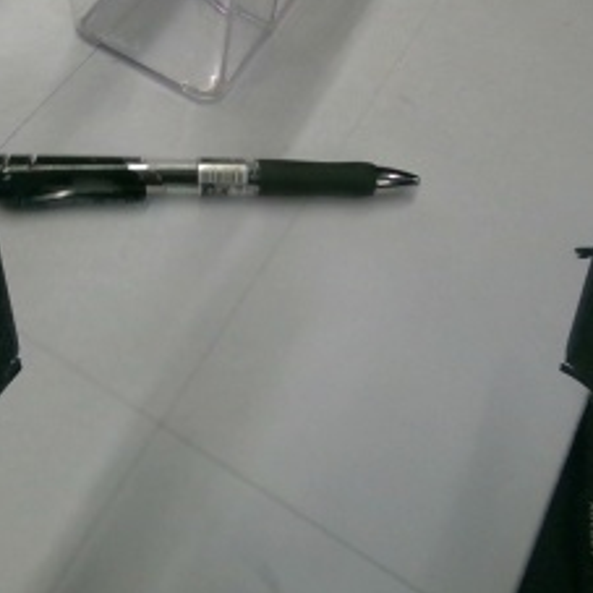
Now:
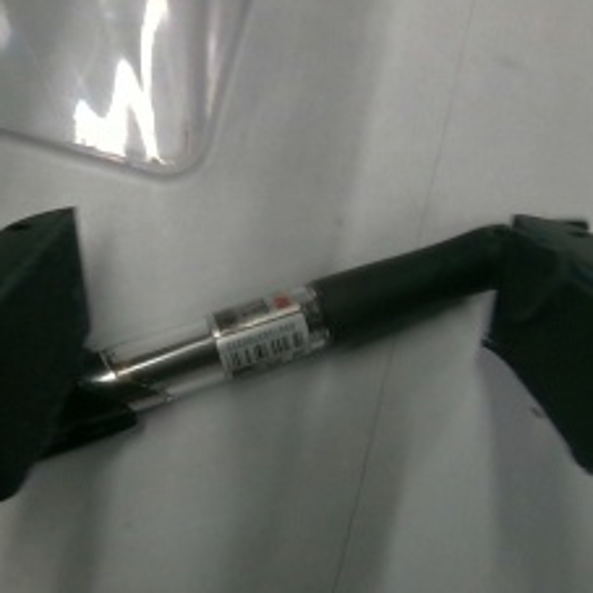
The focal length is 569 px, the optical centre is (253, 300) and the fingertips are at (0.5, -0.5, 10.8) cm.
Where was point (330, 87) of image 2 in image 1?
[301, 85]
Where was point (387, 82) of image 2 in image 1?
[334, 91]
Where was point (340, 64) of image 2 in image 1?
[310, 75]
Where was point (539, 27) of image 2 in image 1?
[428, 87]
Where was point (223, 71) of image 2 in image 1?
[245, 62]
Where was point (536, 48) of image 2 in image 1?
[424, 96]
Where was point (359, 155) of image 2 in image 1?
[307, 120]
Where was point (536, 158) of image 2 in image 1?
[407, 148]
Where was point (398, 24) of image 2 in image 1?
[348, 66]
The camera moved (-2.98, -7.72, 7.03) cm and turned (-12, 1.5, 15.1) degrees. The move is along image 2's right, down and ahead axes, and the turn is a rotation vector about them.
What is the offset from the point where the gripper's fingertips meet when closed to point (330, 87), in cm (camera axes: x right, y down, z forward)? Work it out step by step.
Match in image 1: (301, 85)
Lens distortion: small
Corrected for the turn = (301, 85) rotated by (12, -1.5, -15.1) degrees = (210, -68)
Disparity in y = -68 - 87 = -155 px
Pixels from centre = -68 - 300 = -368 px
Depth = (focal length * move down - pixels from centre * move ahead) / disparity = (569 * (-7.72) - (-368) * 7.03) / (-155) = (-4392.68 - (-2587.04)) / (-155) = -1805.64 / (-155) = 11.6 cm
Right of the camera = (x - centre x) * depth / focal length = (330 - 253) * 11.6 / 569 = 1.6 cm
Down from the camera = (y - centre y) * depth / focal length = (87 - 300) * 11.6 / 569 = -4.3 cm
Offset = (right, down, depth) - fingertips = (1.6, -4.3, 11.6) - (0.5, -0.5, 10.8) = (1.1, -3.8, 0.8) cm
Between the fingers? no
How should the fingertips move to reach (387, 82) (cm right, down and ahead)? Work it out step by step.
Match in image 1: (334, 91)
Lens distortion: small
Corrected for the turn = (334, 91) rotated by (12, -1.5, -15.1) degrees = (247, -70)
Disparity in y = -70 - 82 = -152 px
Pixels from centre = -70 - 300 = -370 px
Depth = (focal length * move down - pixels from centre * move ahead) / disparity = (569 * (-7.72) - (-370) * 7.03) / (-152) = (-4392.68 - (-2601.1)) / (-152) = -1791.58 / (-152) = 11.8 cm
Right of the camera = (x - centre x) * depth / focal length = (387 - 253) * 11.8 / 569 = 2.8 cm
Down from the camera = (y - centre y) * depth / focal length = (82 - 300) * 11.8 / 569 = -4.5 cm
Offset = (right, down, depth) - fingertips = (2.8, -4.5, 11.8) - (0.5, -0.5, 10.8) = (2.3, -4.0, 1.0) cm
Between the fingers? no
